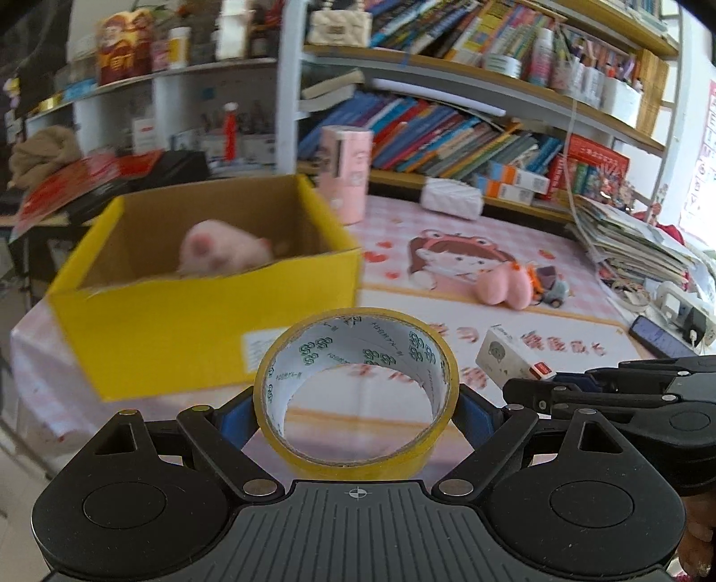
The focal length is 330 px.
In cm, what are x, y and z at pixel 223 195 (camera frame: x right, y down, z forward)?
(-16.0, -13.3, 35.3)

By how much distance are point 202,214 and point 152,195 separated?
0.068m

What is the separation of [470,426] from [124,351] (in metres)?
0.231

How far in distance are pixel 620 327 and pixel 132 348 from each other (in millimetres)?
596

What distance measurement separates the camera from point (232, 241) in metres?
0.336

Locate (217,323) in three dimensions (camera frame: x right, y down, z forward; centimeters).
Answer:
(-9.9, 1.0, 21.8)

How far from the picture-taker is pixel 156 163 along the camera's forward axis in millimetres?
633

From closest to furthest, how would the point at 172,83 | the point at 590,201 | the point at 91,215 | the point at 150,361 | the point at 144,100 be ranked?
1. the point at 150,361
2. the point at 91,215
3. the point at 590,201
4. the point at 172,83
5. the point at 144,100

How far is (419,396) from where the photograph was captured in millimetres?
276

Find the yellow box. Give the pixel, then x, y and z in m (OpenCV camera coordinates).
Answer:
[188,331], at (-0.121, 0.016, 0.213)

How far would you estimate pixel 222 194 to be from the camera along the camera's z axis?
352 millimetres

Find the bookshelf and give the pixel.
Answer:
(447,134)

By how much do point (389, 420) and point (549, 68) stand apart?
76.5 cm

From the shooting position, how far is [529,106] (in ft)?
2.150

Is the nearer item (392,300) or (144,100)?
(392,300)

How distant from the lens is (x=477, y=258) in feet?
1.646

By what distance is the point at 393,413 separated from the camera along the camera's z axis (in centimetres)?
26.0

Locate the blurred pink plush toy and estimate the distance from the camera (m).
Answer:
(223,250), 0.325 m

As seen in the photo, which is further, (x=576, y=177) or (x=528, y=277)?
(x=576, y=177)

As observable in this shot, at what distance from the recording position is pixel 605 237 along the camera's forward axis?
487 mm
